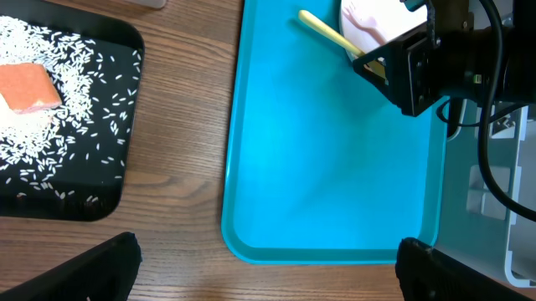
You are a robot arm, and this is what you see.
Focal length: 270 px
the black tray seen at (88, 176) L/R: Left
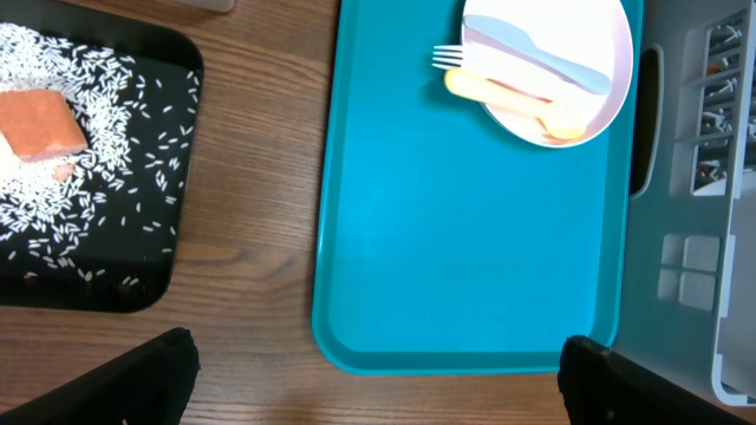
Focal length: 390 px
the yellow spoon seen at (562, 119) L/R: Right
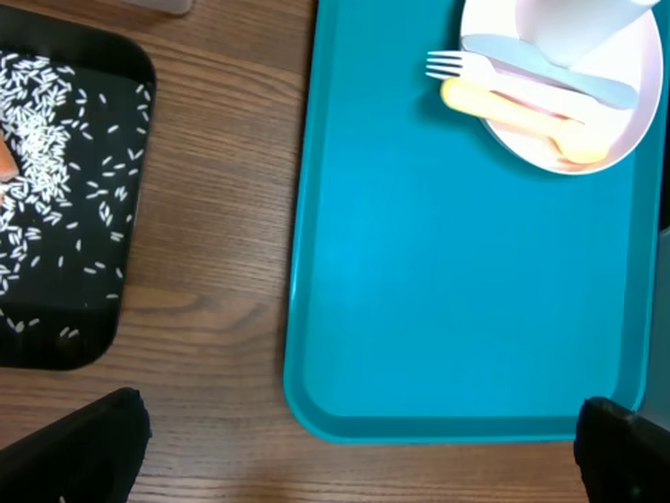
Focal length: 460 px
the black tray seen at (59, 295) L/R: Left
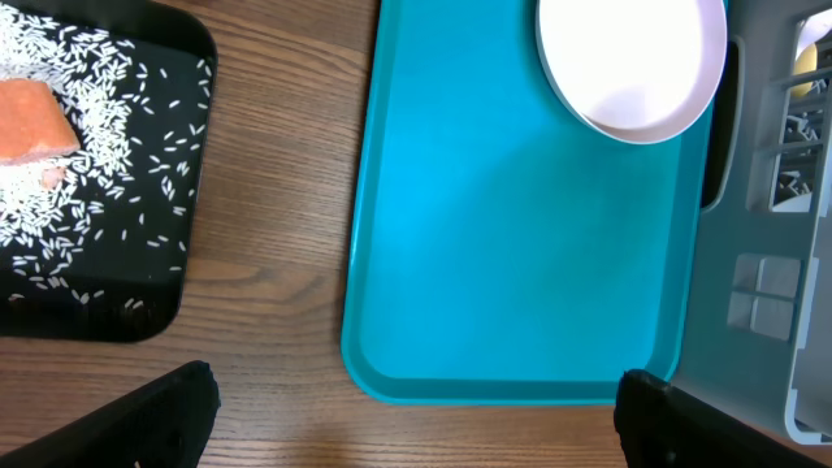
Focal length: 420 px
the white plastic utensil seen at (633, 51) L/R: Right
